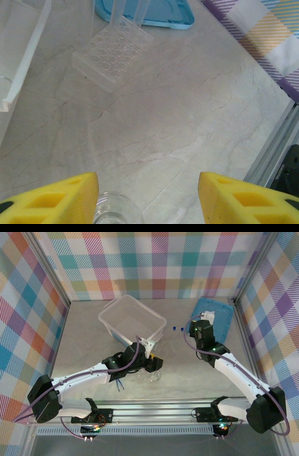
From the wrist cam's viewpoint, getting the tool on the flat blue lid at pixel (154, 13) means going up.
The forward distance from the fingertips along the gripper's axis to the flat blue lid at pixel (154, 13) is 16.2 inches.
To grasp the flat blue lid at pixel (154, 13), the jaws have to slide right.
